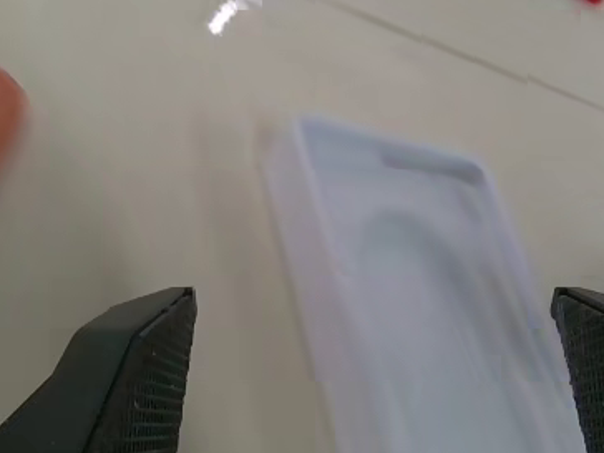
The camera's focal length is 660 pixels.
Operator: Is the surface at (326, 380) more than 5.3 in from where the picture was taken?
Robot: Yep.
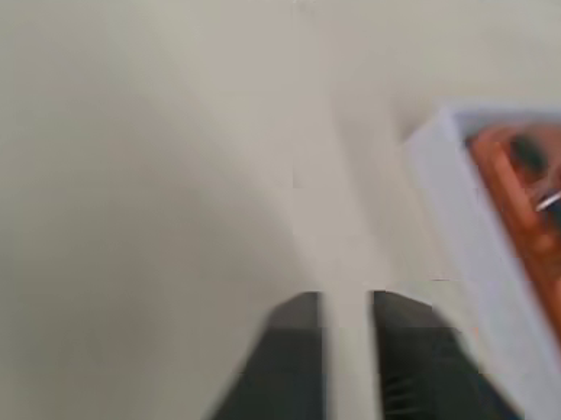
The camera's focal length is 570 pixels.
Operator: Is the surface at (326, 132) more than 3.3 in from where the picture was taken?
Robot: Yep.
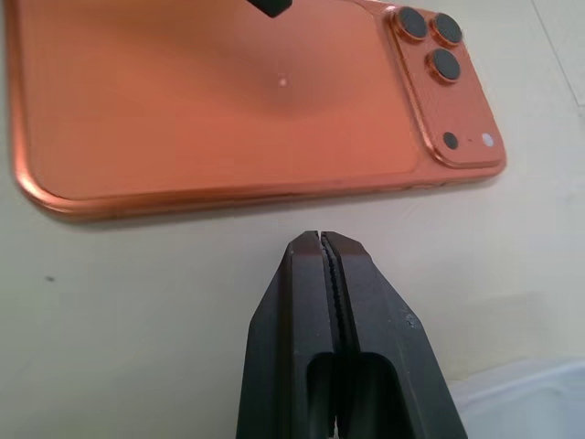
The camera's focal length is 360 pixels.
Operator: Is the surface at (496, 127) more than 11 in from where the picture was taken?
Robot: Nope.
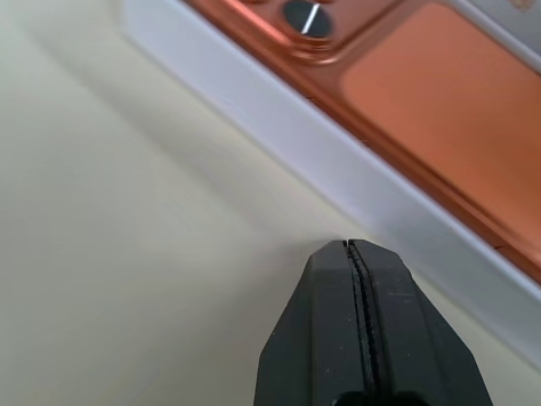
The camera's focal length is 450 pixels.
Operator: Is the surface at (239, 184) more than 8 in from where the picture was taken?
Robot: Nope.
